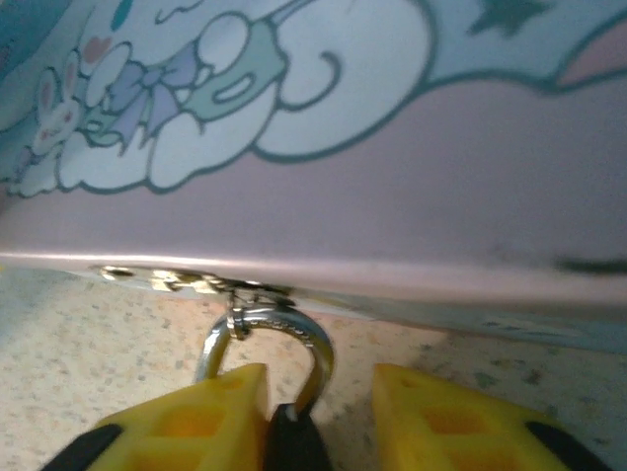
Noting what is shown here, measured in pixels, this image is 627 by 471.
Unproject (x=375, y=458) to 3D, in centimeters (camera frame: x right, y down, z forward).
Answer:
(1.5, 5.4, 9.3)

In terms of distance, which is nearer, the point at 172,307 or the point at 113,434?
the point at 113,434

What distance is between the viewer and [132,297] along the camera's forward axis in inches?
6.25

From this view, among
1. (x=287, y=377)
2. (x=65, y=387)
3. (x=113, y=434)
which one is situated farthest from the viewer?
(x=65, y=387)

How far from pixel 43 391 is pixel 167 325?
0.08m

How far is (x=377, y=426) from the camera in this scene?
8.6cm

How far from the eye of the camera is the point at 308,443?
8.0 centimetres

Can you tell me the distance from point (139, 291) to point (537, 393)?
0.466 feet

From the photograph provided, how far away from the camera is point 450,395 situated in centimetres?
7.2

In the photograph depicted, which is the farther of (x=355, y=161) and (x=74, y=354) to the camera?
(x=74, y=354)

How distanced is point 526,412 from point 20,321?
232 millimetres

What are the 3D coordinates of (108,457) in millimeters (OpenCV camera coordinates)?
(-30, 32, 55)

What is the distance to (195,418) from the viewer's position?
7.2 cm

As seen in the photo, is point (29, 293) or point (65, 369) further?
point (29, 293)

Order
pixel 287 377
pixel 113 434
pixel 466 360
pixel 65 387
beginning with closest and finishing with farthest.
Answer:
pixel 113 434
pixel 466 360
pixel 287 377
pixel 65 387

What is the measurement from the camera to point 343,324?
0.11m

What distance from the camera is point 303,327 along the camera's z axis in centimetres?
7.5

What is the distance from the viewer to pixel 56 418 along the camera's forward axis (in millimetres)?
159

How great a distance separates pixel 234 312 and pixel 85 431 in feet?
0.39

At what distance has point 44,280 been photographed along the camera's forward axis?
19.9cm

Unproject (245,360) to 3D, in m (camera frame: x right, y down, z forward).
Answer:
(-0.021, 0.039, 0.121)

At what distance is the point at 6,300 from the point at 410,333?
0.23 m
